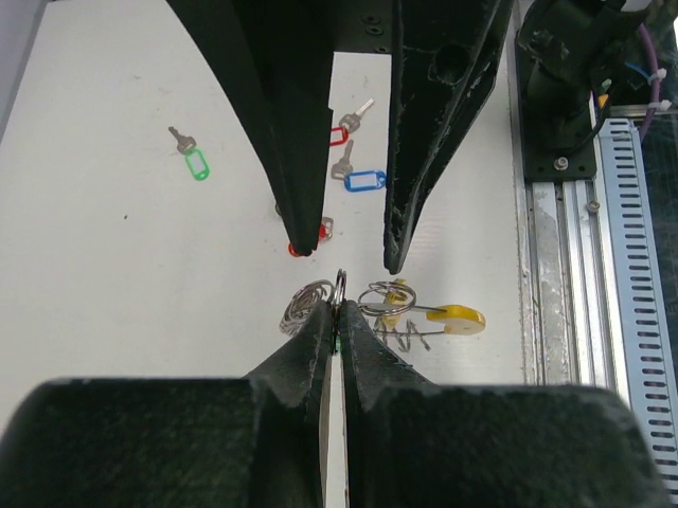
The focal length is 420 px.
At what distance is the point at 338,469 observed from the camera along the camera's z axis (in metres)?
0.104

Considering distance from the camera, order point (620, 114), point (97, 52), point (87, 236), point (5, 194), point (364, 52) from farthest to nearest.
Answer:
point (97, 52)
point (5, 194)
point (87, 236)
point (620, 114)
point (364, 52)

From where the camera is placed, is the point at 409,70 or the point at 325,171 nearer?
the point at 409,70

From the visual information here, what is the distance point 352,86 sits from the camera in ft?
1.684

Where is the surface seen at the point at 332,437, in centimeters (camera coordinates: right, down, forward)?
(-0.2, 3.9, 9.1)

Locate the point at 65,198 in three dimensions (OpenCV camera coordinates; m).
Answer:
(-0.366, -0.080, 0.548)

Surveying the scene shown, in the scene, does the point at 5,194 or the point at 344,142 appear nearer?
the point at 344,142

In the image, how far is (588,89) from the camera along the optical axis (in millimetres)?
403

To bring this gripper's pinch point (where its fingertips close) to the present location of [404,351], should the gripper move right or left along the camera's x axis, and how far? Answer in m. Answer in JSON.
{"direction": "right", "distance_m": 0.064}

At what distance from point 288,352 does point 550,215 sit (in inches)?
16.18

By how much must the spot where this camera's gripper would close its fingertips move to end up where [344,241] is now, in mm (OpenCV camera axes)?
(6, -36, 309)

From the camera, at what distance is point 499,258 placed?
0.424 meters

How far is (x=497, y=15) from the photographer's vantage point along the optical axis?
10.4 centimetres

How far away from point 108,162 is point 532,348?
560 mm

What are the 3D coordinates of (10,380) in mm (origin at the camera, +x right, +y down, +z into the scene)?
(-391, 145, 487)

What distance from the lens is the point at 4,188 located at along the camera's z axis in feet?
1.876

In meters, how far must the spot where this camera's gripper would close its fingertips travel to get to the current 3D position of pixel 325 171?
0.053

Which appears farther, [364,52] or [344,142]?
[344,142]

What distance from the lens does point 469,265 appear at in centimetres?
42.7

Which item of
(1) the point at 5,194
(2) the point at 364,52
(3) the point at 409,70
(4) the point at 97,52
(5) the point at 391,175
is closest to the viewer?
(3) the point at 409,70

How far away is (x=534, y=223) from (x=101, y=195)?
1.730ft

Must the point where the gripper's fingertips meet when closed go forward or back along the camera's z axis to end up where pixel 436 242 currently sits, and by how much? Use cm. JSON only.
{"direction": "forward", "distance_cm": 29.0}

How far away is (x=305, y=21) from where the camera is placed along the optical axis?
12.7 centimetres

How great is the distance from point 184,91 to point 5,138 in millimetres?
283

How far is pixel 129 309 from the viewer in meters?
0.484

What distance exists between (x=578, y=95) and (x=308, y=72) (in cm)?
37.7
